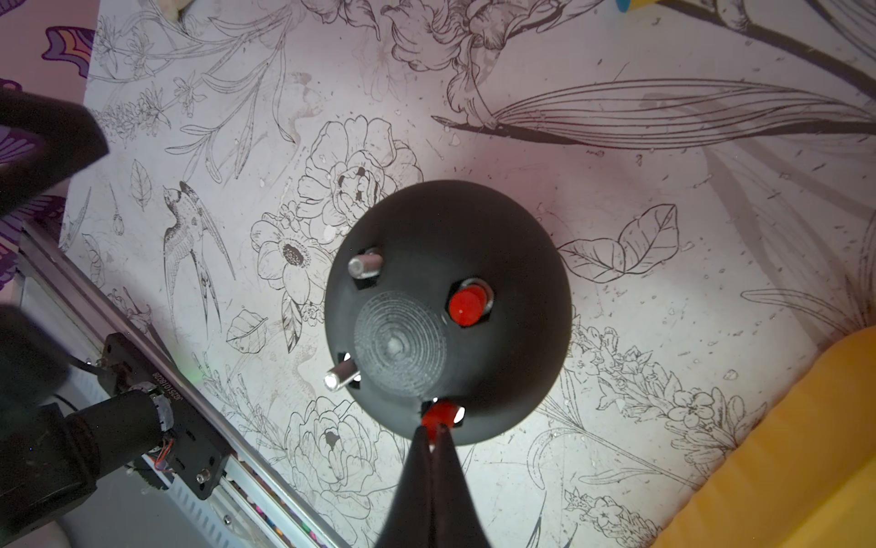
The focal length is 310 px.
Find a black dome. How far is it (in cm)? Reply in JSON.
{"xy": [497, 237], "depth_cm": 11.2}
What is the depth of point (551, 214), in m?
0.194
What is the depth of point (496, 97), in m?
0.199
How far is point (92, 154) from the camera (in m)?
0.106
